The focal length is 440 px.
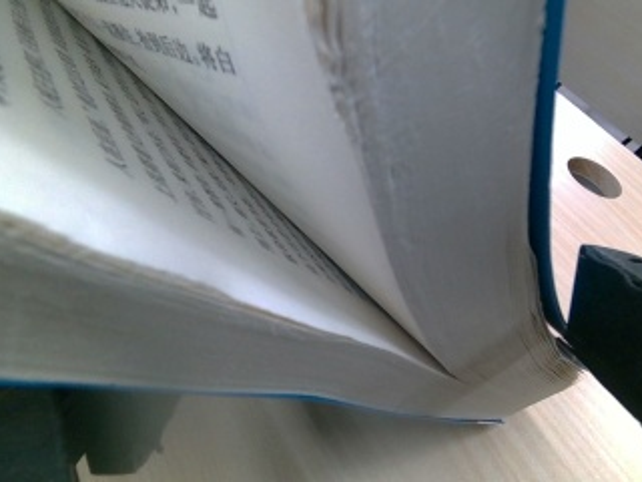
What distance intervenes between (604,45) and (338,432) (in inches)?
84.76

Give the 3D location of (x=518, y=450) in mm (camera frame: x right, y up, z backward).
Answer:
(90, -96, -191)

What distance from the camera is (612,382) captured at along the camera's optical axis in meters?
0.071

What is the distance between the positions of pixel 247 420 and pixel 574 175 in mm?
334

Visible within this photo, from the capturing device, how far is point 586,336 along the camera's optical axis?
78 mm

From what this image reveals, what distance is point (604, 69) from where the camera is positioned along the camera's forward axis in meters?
1.758

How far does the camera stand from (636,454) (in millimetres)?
199

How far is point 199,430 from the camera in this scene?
0.174 metres

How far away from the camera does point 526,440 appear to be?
0.640 feet

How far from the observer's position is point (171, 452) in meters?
0.167

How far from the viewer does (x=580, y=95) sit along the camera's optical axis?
6.151 ft

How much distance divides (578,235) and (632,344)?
263mm

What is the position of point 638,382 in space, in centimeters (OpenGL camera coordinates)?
(5.1, -2.3, -6.5)

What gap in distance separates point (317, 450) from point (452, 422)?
0.208 feet

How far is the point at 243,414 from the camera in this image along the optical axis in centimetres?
18.1

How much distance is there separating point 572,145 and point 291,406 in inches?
13.38

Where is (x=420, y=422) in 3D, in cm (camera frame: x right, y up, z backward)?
(4.5, -8.1, -19.2)
